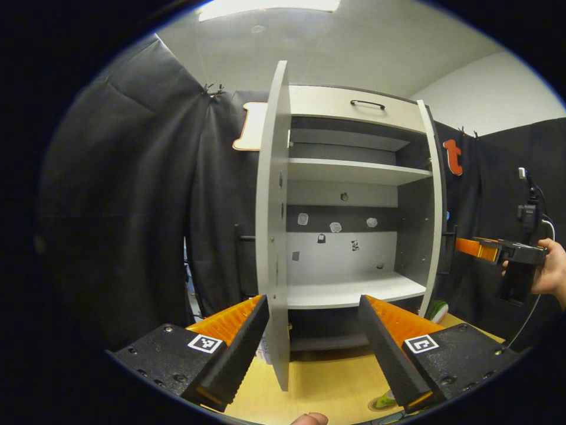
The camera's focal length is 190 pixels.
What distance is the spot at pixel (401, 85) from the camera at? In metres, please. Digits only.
1.293
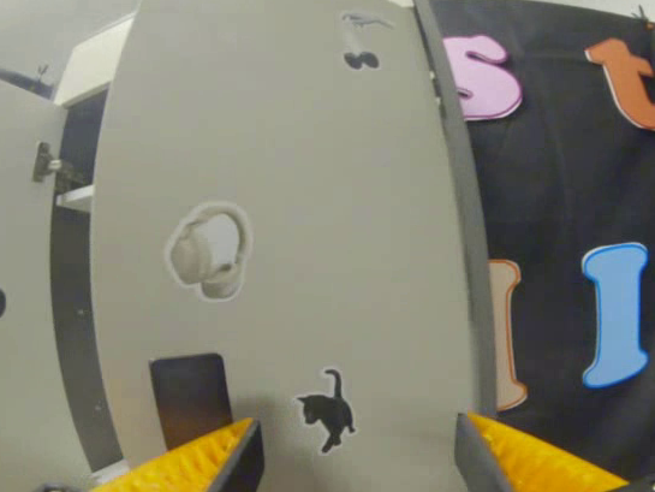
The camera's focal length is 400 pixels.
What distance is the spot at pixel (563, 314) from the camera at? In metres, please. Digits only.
0.603
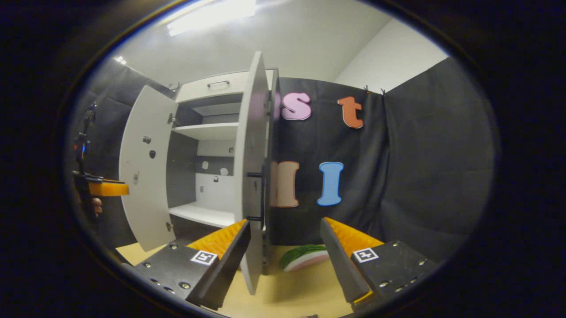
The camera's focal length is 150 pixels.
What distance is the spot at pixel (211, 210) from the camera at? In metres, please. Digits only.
0.680
